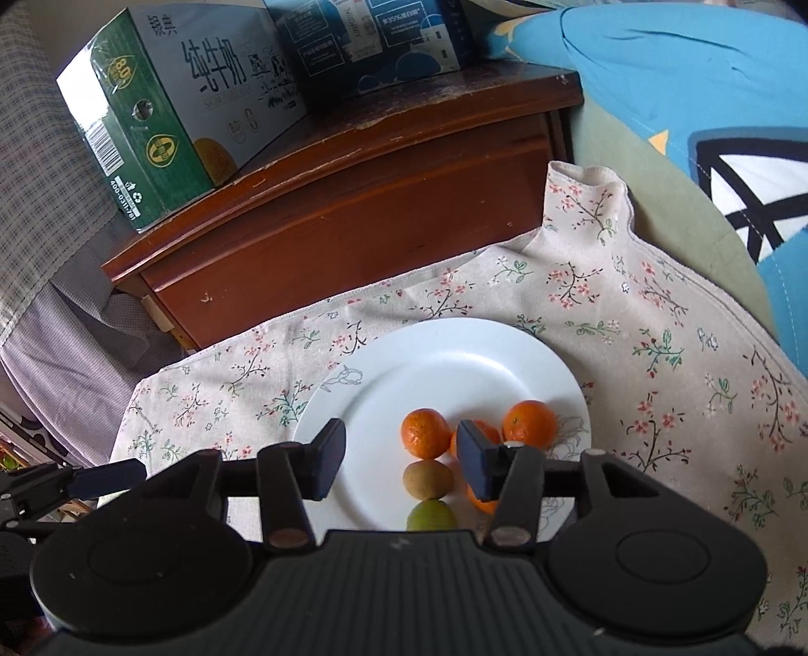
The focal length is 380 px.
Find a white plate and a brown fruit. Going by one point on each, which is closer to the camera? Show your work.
White plate: at (461, 367), depth ≈ 27.7 cm
Brown fruit: at (427, 479), depth ≈ 20.3 cm
Compare the depths: 20.3 < 27.7
Closer to the camera: brown fruit
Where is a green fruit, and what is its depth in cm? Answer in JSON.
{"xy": [430, 515], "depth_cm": 18.4}
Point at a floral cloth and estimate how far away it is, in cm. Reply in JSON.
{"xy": [691, 392], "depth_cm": 19.3}
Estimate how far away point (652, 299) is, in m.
0.22
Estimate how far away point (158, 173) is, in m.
0.25
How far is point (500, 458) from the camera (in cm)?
9.5
